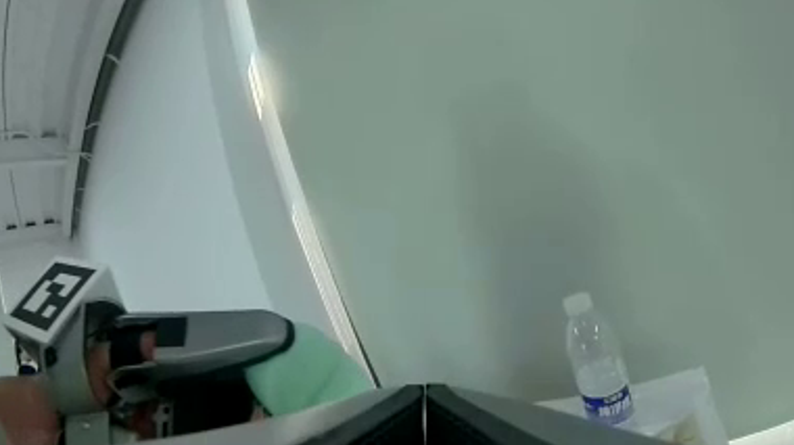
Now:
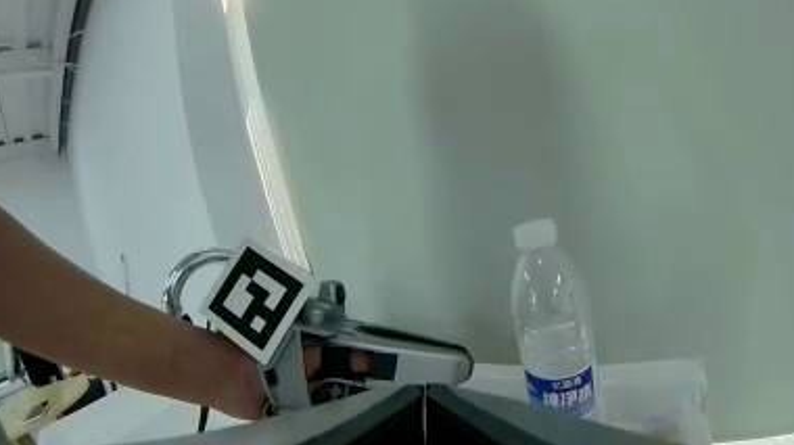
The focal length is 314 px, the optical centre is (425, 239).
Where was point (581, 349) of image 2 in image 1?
[618, 374]
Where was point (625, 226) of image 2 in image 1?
[631, 276]
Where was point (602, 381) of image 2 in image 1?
[634, 395]
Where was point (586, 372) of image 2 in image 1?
[624, 389]
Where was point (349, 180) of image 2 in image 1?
[395, 264]
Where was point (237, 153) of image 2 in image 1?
[287, 246]
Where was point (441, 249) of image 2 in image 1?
[483, 314]
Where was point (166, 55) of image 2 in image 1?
[213, 160]
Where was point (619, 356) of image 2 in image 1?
[644, 375]
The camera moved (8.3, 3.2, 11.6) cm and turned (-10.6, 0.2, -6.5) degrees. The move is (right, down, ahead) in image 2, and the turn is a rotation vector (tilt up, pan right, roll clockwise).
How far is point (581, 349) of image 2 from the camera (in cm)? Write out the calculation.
Match in image 1: (618, 374)
Lens distortion: too large to triangulate
Depth: about 21.7 cm
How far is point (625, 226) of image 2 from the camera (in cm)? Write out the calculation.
Match in image 1: (631, 276)
Lens distortion: too large to triangulate
Depth: about 41.9 cm
